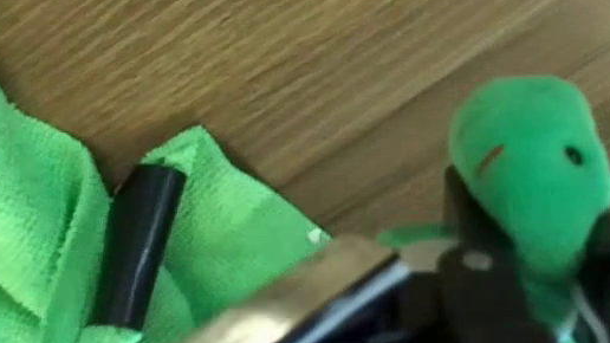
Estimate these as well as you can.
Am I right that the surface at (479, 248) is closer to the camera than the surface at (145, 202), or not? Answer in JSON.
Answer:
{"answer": true}
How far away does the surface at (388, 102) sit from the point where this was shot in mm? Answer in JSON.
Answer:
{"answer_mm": 278}
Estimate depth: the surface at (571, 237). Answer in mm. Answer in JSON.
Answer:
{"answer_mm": 141}
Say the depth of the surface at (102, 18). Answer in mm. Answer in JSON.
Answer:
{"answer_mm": 259}
